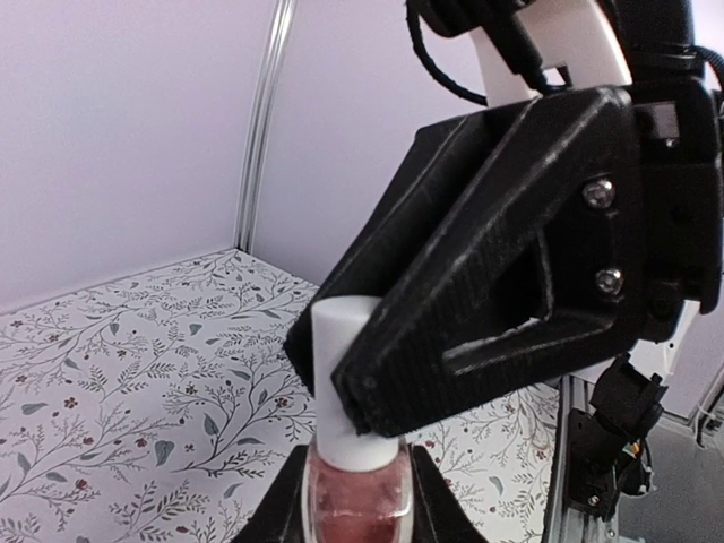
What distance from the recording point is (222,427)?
14.24 inches

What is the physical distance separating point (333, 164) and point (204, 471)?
57.8cm

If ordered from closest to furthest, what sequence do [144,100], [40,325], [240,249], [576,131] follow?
[576,131] → [40,325] → [144,100] → [240,249]

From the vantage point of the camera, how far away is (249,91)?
0.726 meters

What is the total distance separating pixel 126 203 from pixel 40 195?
0.162 meters

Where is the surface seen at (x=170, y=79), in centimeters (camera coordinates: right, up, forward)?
(-32.3, 32.0, 55.6)

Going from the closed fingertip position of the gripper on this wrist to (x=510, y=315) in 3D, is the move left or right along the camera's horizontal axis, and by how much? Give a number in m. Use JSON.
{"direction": "right", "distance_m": 0.041}

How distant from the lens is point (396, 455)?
7.3 centimetres

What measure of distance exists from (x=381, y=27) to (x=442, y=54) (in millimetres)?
133

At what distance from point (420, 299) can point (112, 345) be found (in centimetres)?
49.9

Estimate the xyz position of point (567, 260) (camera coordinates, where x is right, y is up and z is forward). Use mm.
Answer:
(49, 1, 81)

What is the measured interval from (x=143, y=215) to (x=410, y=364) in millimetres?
684

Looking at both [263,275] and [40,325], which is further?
[263,275]

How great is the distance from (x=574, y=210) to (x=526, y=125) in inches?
0.85

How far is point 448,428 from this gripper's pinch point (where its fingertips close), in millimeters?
387

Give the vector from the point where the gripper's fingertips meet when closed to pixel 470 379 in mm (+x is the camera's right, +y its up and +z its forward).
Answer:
(20, 31, -27)

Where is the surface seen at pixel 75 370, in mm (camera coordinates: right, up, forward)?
(-334, -123, 360)

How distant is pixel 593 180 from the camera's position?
0.228 feet

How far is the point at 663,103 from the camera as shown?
0.065m

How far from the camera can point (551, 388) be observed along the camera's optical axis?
0.553m

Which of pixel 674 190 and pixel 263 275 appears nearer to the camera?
pixel 674 190

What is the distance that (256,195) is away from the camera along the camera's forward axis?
830mm

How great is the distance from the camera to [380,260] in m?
0.078

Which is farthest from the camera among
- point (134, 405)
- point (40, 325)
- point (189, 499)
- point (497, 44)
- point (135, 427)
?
point (40, 325)

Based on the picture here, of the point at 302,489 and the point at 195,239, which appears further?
the point at 195,239

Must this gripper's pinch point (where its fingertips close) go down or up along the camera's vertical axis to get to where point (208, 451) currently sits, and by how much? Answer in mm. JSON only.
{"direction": "down", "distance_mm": 128}

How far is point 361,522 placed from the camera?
0.209 feet
